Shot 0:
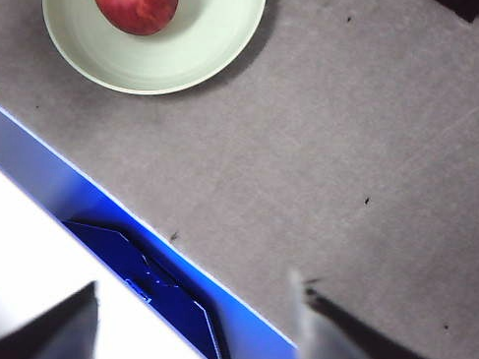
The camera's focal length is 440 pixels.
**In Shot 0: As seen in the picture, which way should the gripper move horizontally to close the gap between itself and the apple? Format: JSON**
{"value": "left"}

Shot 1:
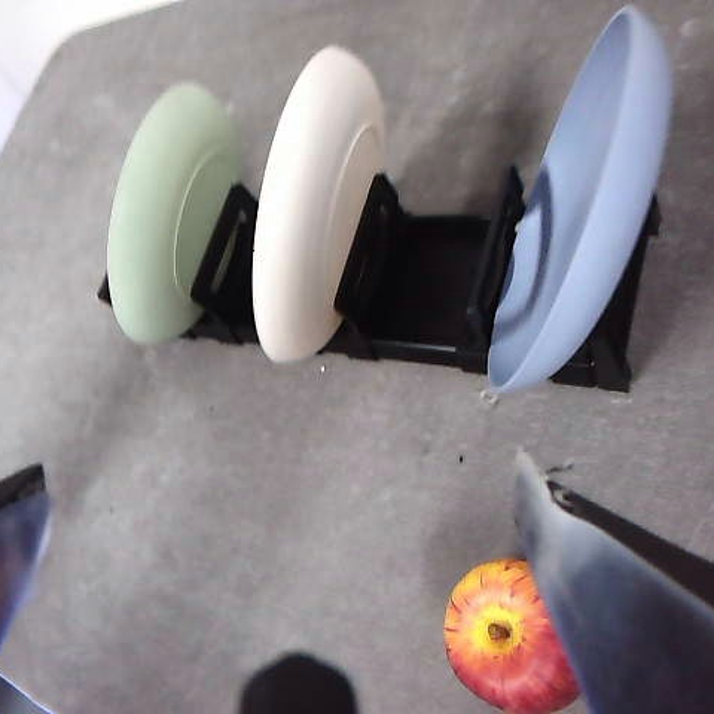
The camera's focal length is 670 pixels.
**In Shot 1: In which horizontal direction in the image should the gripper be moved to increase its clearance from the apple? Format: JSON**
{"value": "left"}

